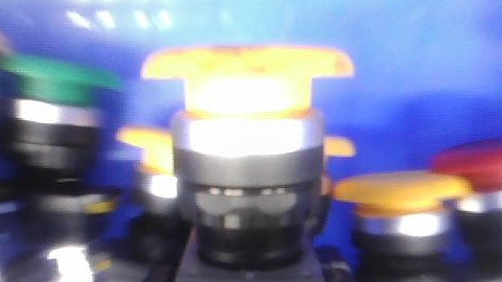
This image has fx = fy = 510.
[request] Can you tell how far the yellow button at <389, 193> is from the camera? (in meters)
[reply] About 0.145m
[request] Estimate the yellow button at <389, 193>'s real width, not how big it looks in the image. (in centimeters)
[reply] About 1.3cm
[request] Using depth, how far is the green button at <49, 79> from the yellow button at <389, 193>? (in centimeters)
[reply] About 10.0cm
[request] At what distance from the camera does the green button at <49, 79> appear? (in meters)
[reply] About 0.142m
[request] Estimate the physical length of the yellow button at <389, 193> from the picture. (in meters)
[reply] About 0.039m
